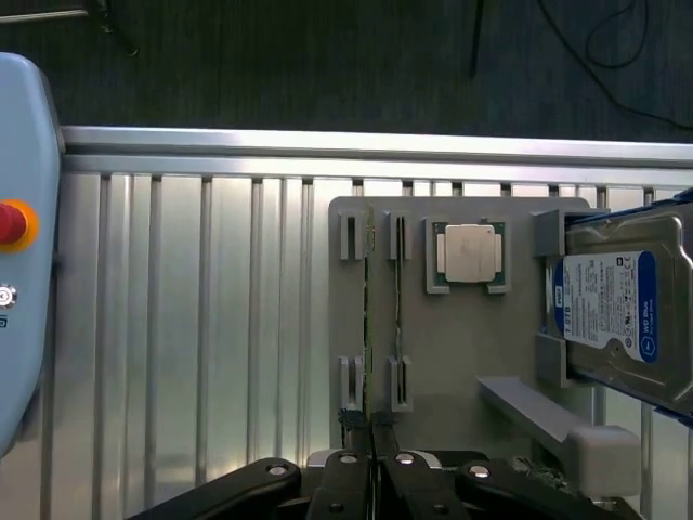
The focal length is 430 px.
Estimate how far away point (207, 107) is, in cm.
116.6
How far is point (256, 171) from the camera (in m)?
0.337
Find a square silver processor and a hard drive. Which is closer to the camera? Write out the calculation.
Square silver processor: at (472, 255), depth: about 32.0 cm
Hard drive: at (619, 298), depth: about 24.5 cm
Depths: 24.5 < 32.0
Answer: hard drive
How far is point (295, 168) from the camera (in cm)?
33.8
